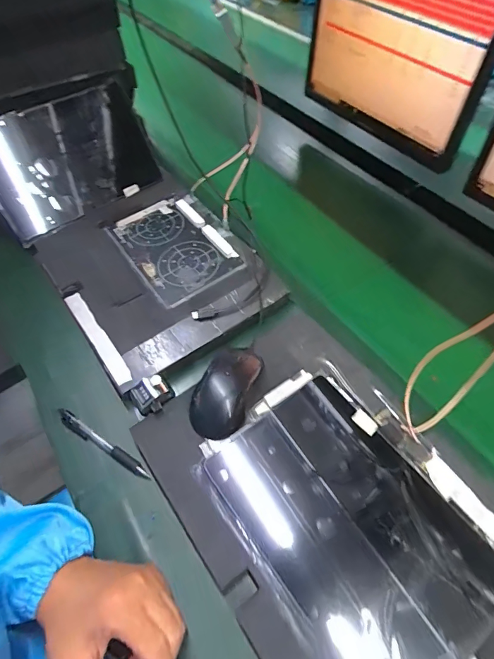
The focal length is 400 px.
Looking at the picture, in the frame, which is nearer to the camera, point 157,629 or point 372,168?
point 157,629

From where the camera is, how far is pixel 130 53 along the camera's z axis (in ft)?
2.291

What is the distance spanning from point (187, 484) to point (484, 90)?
67.8 centimetres

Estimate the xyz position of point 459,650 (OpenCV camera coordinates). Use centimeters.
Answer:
(17.1, 25.7, 33.5)

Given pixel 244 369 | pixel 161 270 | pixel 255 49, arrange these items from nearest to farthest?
pixel 244 369
pixel 161 270
pixel 255 49

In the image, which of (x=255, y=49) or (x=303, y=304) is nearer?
(x=303, y=304)

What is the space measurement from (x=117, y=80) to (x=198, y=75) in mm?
179

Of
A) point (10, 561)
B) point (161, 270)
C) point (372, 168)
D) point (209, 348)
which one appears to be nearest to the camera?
point (10, 561)

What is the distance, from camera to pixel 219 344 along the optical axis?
52.5 centimetres

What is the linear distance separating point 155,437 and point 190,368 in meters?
0.107

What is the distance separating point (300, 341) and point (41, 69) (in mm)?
695

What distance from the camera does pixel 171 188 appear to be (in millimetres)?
689

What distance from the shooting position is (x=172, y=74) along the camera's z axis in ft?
2.462

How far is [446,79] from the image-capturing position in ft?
1.976

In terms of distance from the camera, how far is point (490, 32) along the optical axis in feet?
1.715

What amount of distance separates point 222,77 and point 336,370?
0.681 m

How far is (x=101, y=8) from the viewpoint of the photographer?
61.6 cm

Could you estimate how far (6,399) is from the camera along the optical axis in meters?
0.770

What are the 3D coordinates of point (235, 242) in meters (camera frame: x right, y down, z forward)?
(-0.018, -0.137, 0.614)

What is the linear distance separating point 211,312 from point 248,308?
0.164 feet

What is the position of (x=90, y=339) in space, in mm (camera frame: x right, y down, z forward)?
(-204, 11, 526)

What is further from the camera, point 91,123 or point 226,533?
point 91,123

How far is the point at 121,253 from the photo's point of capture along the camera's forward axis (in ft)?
2.043
